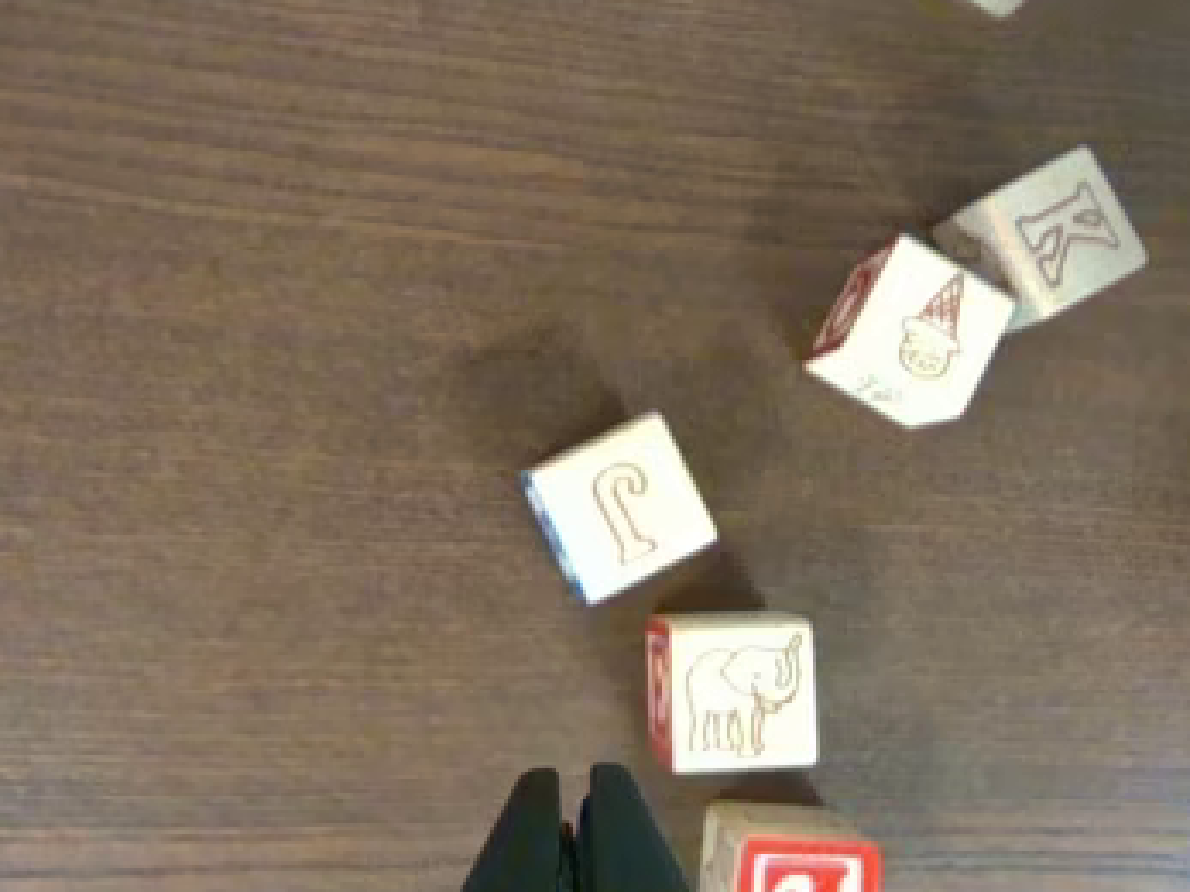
the block located at (619, 502) depth value: 9.1in
width (the block located at (619, 502)): 1.2in
